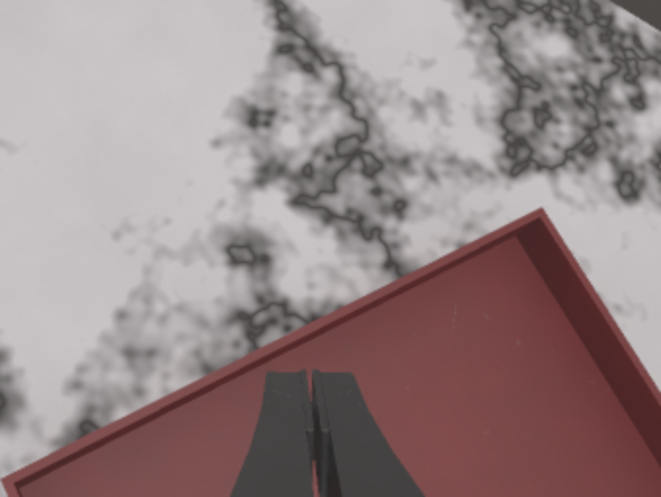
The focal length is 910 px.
**Question:** Could you work out the distance between the spot at pixel (544,392) and the tray located at (504,466)? Tell me briefly.
**Answer:** Somewhere around 0.029 metres.

**Question:** What is the distance between the camera and the spot at pixel (328,47)? Tell me briefly.
**Answer:** I'd estimate 0.338 metres.

**Question:** The spot at pixel (203,478) or the spot at pixel (363,221): which one is farther away from the camera? Tell me briefly.
**Answer:** The spot at pixel (363,221) lies farther out.

**Question:** Estimate how far from the lens the tray located at (504,466) is. Tell me briefly.
**Answer:** Estimated at 0.299 metres.

**Question:** distance camera the spot at pixel (632,39)
Tell me briefly.
**Answer:** Maybe 0.371 metres.

**Question:** Depth estimate for the spot at pixel (544,392), please. Tell me briefly.
**Answer:** The spot at pixel (544,392) sits about 0.310 metres away.

**Question:** Using depth, how far is the spot at pixel (550,412) from the spot at pixel (363,221)? Tell me briefly.
**Answer:** ~0.088 metres

**Question:** At what distance from the camera does the spot at pixel (550,412) appear? Tell me briefly.
**Answer:** Its depth is about 0.309 metres.

